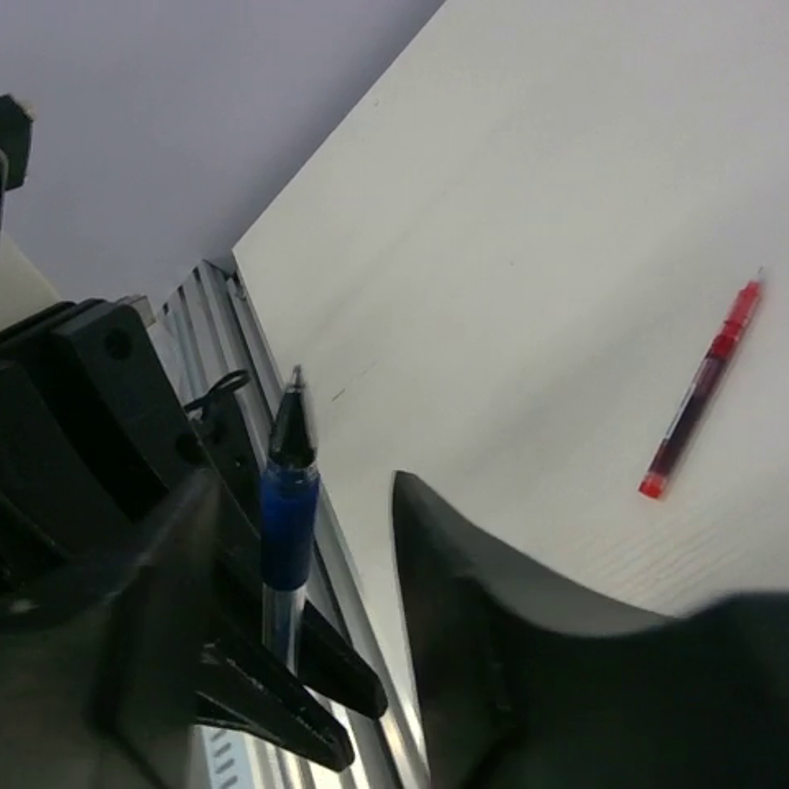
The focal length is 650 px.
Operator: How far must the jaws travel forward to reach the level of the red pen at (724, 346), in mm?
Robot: About 135mm
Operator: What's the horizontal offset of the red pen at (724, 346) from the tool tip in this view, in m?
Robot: 0.199m right
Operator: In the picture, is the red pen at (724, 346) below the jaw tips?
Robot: No
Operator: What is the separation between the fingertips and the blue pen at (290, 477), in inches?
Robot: About 1.6in
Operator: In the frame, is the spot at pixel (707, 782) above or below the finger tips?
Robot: Below
